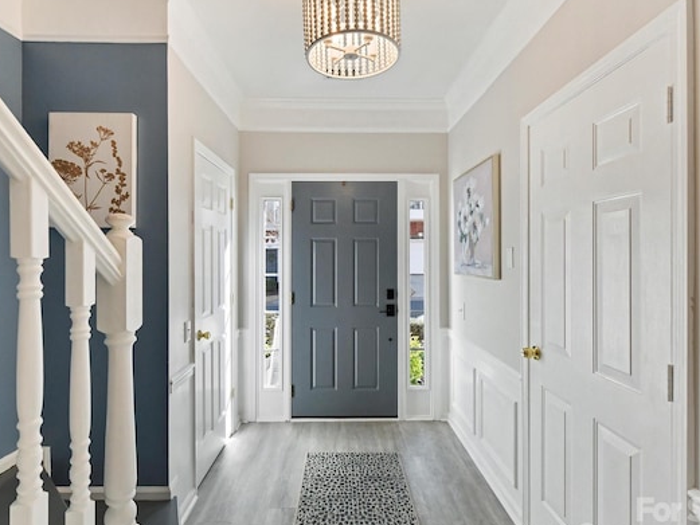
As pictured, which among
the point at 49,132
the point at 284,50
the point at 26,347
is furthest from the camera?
the point at 284,50

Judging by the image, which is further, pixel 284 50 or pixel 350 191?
pixel 350 191

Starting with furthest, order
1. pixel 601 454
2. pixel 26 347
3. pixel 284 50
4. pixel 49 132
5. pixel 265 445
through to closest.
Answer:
1. pixel 265 445
2. pixel 284 50
3. pixel 49 132
4. pixel 601 454
5. pixel 26 347

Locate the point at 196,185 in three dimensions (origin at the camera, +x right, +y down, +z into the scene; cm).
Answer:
(-85, -43, 261)

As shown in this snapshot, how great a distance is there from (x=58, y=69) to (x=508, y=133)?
222cm

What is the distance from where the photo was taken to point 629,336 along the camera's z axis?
150 centimetres

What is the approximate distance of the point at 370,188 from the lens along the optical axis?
3.80 m

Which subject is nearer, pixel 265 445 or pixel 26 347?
pixel 26 347

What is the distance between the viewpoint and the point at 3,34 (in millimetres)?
2033

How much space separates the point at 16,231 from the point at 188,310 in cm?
171

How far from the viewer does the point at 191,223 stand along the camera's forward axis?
2531 mm

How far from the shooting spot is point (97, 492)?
218 cm

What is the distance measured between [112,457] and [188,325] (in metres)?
1.37

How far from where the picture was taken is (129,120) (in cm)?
212

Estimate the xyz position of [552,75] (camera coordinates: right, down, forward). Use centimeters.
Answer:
(85, -78, 197)

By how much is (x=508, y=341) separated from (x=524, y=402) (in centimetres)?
35

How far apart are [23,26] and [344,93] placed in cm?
202

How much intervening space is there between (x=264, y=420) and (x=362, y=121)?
2509 mm

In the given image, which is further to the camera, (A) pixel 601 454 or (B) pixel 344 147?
(B) pixel 344 147

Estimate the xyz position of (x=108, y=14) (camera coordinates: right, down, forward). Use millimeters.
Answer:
(-1118, -1149, 2151)

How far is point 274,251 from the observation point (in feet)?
12.5

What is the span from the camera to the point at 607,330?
162 cm

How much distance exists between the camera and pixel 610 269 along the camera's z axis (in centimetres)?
160
